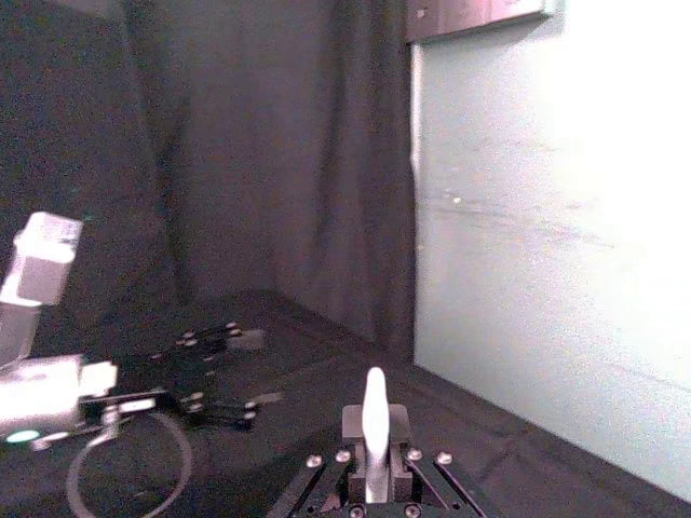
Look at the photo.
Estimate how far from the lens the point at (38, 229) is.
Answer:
25.0 cm
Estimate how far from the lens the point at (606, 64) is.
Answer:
60.6 cm
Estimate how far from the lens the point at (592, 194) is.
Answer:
65.5 cm
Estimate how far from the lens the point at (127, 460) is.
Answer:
43.2 cm
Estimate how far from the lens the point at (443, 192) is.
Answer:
87.1 cm
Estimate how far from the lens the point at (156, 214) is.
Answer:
76.7 cm
